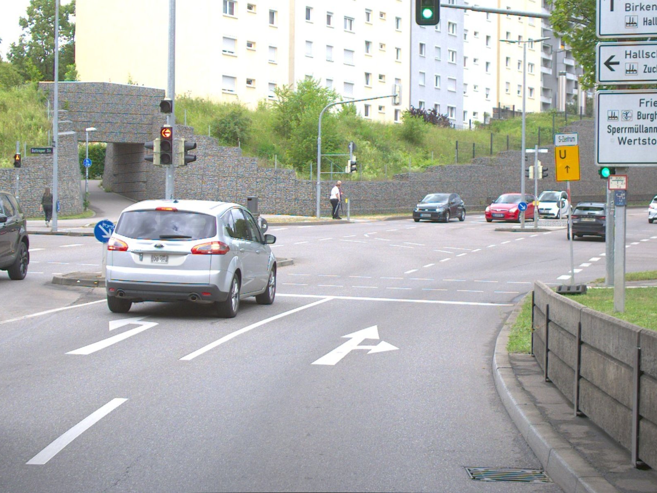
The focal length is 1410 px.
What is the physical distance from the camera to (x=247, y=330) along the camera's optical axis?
18009 mm

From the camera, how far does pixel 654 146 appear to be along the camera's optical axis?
1868 centimetres

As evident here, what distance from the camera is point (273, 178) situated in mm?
70477

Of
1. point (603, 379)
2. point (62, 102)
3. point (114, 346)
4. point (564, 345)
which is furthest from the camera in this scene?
point (62, 102)

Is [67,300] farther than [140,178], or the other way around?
[140,178]

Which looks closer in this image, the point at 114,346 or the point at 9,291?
the point at 114,346

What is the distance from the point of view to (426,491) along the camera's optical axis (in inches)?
325

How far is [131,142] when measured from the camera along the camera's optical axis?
77627mm

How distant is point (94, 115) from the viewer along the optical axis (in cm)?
7256

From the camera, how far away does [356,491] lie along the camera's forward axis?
26.7 feet

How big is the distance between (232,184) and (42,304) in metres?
50.0

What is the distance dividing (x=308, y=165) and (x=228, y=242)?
55.2 metres

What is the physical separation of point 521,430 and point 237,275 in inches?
365

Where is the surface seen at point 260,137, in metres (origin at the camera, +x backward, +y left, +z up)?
(-73.44, 3.55, 5.68)

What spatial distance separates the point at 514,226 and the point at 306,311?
4033cm

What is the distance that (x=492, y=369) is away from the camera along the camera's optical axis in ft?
48.0

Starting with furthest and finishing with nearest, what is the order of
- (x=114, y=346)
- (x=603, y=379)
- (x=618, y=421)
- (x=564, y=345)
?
1. (x=114, y=346)
2. (x=564, y=345)
3. (x=603, y=379)
4. (x=618, y=421)

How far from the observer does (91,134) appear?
72.1m

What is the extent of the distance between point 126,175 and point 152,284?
59899 millimetres

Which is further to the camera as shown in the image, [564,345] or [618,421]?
[564,345]

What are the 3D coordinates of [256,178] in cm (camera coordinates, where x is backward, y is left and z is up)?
(-7034, 363, 339)

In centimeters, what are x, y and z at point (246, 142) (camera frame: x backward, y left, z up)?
(-7341, 426, 537)

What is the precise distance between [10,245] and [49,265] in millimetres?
6282
